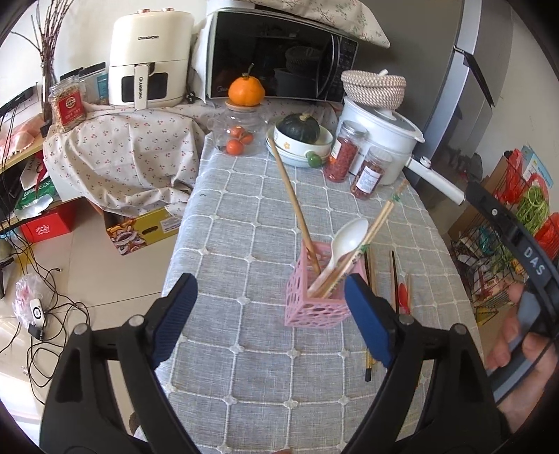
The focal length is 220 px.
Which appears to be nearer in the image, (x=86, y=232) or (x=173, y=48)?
(x=173, y=48)

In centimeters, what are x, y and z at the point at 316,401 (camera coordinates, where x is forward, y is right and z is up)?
(18.8, 5.7, -22.4)

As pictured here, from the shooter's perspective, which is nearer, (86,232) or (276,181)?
(276,181)

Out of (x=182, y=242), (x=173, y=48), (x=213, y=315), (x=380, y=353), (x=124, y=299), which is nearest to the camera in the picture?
(x=380, y=353)

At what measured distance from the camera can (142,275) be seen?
57.4 centimetres

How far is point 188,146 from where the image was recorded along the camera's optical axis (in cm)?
52.6

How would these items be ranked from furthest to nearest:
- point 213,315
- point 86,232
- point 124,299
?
point 86,232 → point 124,299 → point 213,315

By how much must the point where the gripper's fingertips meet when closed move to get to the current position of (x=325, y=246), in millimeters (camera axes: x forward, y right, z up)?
(105, 63, 5)

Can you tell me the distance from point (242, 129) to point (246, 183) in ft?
0.688

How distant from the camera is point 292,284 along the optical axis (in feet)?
0.845

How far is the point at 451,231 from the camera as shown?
3.103 ft

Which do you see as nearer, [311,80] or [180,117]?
[180,117]

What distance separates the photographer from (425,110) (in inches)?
19.81

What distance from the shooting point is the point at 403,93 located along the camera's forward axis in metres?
0.386

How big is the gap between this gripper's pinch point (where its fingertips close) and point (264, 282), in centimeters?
18.0

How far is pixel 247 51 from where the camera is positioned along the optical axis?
405 millimetres

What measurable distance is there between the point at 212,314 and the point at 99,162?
497mm

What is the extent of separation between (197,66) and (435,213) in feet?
4.667

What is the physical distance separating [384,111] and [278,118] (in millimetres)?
312

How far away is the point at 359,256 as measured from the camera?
8.96 inches

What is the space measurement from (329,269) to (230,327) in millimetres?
144

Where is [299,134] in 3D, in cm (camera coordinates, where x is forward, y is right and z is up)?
(47.0, 7.0, 19.7)

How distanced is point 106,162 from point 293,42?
59.2 centimetres

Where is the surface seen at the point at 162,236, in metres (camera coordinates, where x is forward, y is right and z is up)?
(0.660, -0.362, -0.057)

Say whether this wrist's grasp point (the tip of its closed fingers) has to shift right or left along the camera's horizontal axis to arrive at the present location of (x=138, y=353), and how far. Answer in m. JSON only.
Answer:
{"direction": "left", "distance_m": 0.044}

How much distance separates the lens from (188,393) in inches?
6.87

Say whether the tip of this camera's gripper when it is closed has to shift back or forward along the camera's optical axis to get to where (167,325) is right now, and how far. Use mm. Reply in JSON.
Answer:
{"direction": "back", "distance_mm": 58}
